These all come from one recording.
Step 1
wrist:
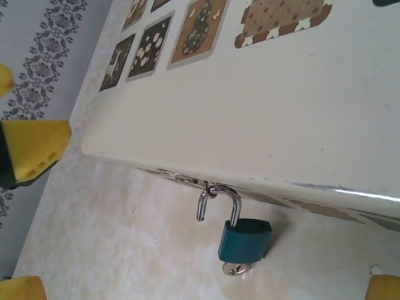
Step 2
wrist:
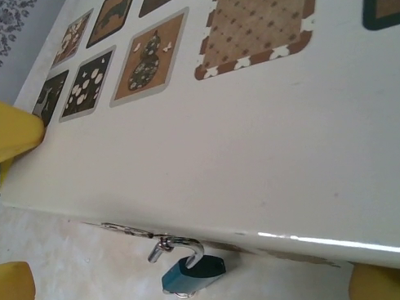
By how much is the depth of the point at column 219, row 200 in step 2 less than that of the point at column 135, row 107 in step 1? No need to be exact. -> 97 millimetres
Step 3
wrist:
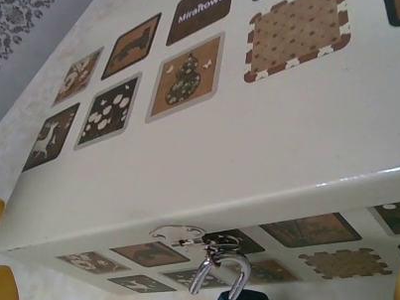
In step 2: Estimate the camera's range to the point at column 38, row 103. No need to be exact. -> 205 millimetres
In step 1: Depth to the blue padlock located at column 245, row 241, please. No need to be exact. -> 166 millimetres
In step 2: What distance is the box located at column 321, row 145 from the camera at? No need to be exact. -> 68 millimetres
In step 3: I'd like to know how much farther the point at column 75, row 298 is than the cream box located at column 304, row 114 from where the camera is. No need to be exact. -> 156 millimetres
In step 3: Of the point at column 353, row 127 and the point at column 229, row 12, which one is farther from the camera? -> The point at column 229, row 12
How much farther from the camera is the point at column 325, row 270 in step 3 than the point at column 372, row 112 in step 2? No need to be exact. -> 98 millimetres
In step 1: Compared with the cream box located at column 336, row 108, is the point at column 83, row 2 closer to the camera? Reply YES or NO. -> NO
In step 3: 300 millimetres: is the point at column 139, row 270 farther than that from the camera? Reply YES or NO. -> NO
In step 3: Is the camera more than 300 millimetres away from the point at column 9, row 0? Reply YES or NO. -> YES
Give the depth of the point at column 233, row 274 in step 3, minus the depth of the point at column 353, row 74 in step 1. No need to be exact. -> 105 millimetres
